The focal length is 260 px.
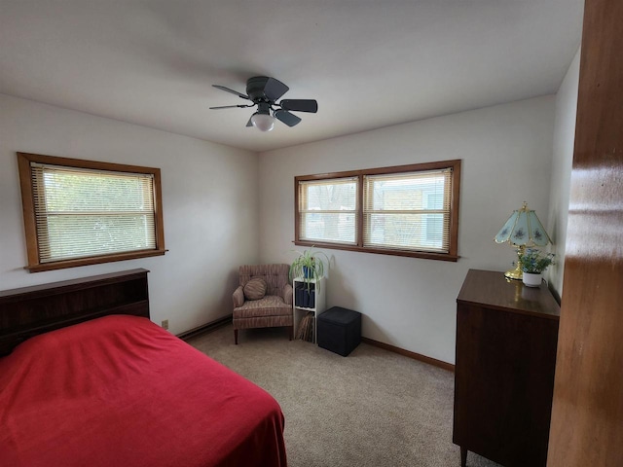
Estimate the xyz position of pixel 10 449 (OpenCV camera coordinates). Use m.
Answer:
(-1.33, 0.95, 1.16)

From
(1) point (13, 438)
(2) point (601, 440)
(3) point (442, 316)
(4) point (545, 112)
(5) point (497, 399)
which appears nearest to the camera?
(2) point (601, 440)

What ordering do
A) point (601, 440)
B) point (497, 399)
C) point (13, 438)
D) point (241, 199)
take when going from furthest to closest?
point (241, 199) → point (497, 399) → point (13, 438) → point (601, 440)

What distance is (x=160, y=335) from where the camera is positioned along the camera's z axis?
2.22 m

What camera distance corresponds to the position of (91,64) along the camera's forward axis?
167 centimetres

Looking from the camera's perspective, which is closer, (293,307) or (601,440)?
(601,440)

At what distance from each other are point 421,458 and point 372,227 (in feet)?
7.01

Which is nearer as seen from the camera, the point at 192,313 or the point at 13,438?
the point at 13,438

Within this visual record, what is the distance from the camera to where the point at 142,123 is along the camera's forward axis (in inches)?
110

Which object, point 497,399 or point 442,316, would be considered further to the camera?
point 442,316

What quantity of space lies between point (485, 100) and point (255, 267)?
3221 millimetres

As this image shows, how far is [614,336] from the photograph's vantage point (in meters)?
0.52

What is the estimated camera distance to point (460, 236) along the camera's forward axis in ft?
8.48

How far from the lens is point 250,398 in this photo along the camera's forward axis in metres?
1.47

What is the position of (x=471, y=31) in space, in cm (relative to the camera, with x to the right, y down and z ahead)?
(84, -106, 138)

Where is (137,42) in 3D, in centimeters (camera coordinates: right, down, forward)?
(-96, -106, 146)

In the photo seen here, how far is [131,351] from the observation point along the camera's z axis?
6.43ft

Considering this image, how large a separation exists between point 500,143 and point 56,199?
4030mm

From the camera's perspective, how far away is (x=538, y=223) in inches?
74.2

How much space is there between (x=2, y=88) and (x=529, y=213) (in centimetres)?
402

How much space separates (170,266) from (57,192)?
1267mm

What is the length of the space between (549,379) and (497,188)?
161 centimetres

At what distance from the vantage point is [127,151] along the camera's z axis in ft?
9.12
